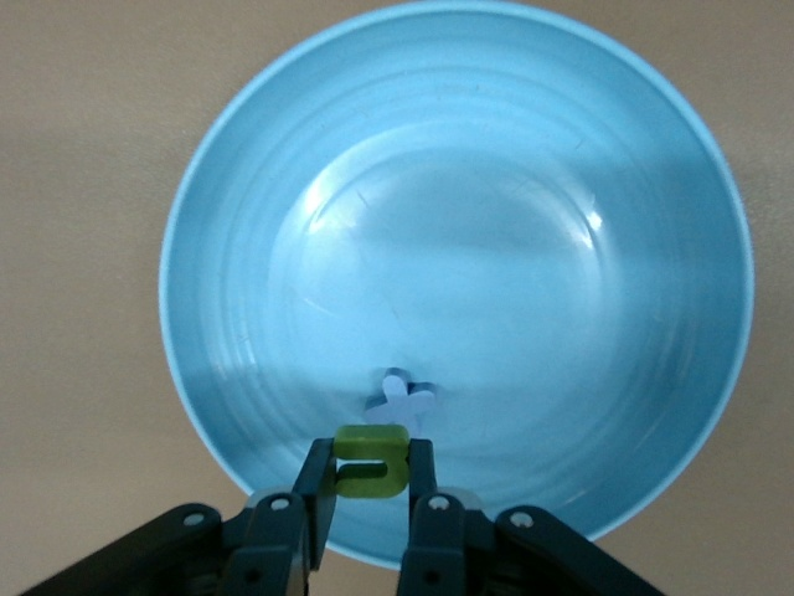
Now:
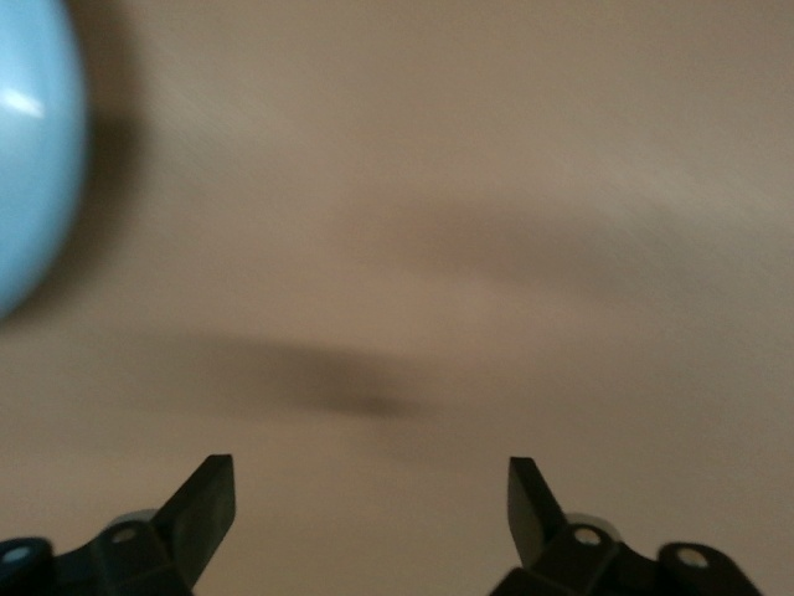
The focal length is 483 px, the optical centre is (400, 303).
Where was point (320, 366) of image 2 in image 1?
out of view
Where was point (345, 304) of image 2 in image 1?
out of view
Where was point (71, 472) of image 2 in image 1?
out of view
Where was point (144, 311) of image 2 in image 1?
[697, 498]
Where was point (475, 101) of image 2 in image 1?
out of view
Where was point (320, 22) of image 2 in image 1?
out of view
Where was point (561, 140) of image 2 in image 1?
out of view
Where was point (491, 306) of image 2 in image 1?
out of view
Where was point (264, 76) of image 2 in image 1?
out of view
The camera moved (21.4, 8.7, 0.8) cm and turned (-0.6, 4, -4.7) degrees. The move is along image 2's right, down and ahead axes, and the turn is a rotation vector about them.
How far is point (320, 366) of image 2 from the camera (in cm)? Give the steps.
Match in image 1: out of view, so can't triangulate
Depth by eye ≈ 21.1 cm
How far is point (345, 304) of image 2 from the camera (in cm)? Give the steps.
Match in image 1: out of view, so can't triangulate
Depth by eye ≈ 20.4 cm
